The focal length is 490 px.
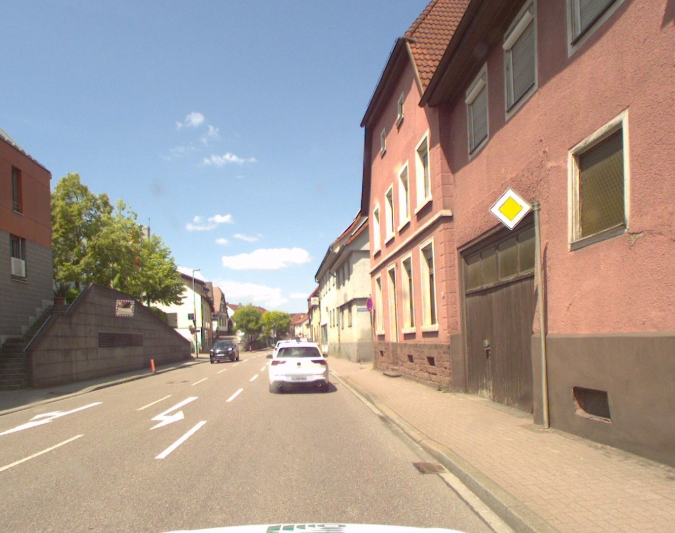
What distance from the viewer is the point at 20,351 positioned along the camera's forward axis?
17.1m

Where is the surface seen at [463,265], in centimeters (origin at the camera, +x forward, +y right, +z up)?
(1135, 278, -3)

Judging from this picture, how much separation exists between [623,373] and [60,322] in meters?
18.7

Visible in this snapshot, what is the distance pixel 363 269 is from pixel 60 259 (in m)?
16.9

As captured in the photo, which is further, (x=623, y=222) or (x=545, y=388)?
(x=545, y=388)

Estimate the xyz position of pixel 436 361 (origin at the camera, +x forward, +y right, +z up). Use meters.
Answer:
(12.10, 2.40, -2.34)

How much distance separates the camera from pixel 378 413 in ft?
31.7

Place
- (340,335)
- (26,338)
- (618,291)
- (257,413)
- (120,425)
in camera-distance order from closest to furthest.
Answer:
1. (618,291)
2. (120,425)
3. (257,413)
4. (26,338)
5. (340,335)

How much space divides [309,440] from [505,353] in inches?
164

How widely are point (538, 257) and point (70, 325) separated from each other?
17.9m

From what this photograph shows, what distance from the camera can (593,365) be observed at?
19.1 feet

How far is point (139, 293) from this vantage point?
3665cm

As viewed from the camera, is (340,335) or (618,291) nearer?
(618,291)

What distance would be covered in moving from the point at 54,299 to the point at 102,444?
64.1 ft

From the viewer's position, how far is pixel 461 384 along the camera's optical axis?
11191mm

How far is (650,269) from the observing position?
517 centimetres

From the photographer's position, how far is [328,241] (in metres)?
33.0

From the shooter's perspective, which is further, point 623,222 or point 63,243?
point 63,243

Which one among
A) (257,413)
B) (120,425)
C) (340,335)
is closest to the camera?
(120,425)

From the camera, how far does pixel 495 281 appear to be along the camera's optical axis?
9.60 m

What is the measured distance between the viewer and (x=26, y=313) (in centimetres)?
1943

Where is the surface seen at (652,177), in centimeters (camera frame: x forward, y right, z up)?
(529, 309, 82)

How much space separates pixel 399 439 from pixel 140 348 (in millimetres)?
24058
